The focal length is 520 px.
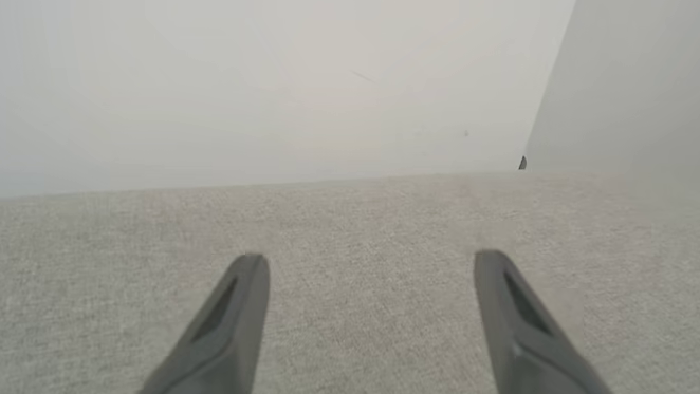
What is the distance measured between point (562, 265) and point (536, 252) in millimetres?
14

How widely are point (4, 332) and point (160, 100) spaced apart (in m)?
0.304

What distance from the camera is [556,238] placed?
0.281m

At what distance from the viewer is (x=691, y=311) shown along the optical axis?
0.781 ft

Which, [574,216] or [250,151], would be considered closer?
[574,216]

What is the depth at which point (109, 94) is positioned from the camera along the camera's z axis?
0.435 metres

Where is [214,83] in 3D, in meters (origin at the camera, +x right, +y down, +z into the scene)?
(-0.120, -0.102, 0.464)

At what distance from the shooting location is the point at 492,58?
0.562 m

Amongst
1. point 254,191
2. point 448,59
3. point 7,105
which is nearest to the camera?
point 254,191

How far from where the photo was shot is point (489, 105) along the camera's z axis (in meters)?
0.595

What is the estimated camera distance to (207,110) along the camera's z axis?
47.4 cm

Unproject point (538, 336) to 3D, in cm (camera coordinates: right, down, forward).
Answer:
(2.8, 2.1, 7.7)

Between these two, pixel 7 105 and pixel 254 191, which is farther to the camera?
pixel 7 105

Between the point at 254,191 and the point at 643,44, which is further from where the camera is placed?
the point at 643,44

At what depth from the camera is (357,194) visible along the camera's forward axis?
0.978 feet

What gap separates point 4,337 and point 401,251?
0.160 metres

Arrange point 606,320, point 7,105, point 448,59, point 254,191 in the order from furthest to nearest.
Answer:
1. point 448,59
2. point 7,105
3. point 254,191
4. point 606,320

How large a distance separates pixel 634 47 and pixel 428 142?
0.957ft

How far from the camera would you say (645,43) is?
618 millimetres

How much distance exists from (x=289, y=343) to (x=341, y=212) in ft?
0.327

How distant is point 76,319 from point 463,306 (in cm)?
14.9

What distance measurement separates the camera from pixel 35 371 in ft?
0.555

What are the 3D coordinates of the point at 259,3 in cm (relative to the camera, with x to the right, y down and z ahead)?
(-7.7, -16.7, 44.3)
